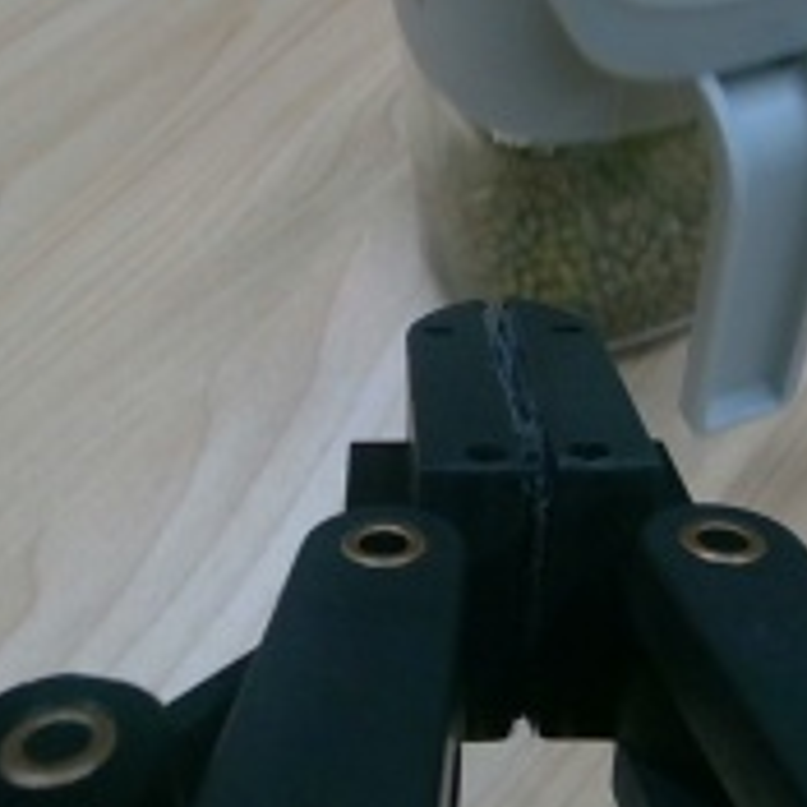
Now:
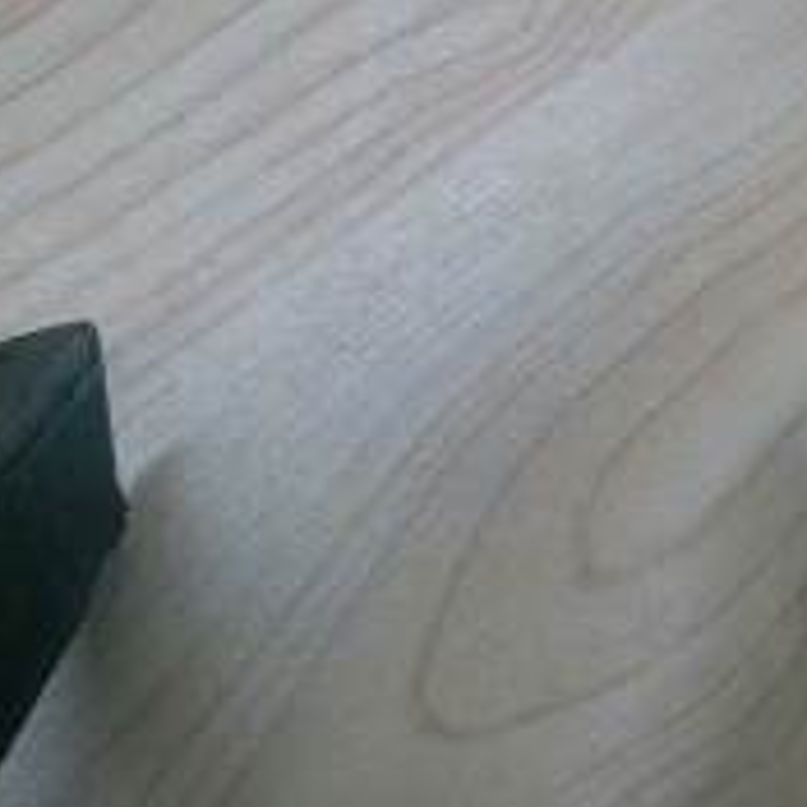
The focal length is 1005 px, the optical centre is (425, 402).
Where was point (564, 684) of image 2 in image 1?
out of view
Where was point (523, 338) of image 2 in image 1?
out of view
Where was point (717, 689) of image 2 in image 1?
out of view
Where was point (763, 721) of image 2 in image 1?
out of view
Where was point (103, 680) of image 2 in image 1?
out of view
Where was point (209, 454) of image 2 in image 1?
out of view
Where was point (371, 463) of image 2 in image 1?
out of view
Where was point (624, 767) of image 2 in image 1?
out of view
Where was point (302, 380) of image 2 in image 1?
out of view
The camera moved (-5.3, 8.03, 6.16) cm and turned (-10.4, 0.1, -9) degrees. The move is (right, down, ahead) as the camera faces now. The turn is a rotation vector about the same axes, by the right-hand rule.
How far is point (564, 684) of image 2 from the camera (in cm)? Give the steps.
Same point in image 1: out of view, so can't triangulate
Estimated depth ≈ 9.6 cm
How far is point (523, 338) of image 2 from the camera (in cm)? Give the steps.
Same point in image 1: out of view, so can't triangulate
Estimated depth ≈ 11.2 cm
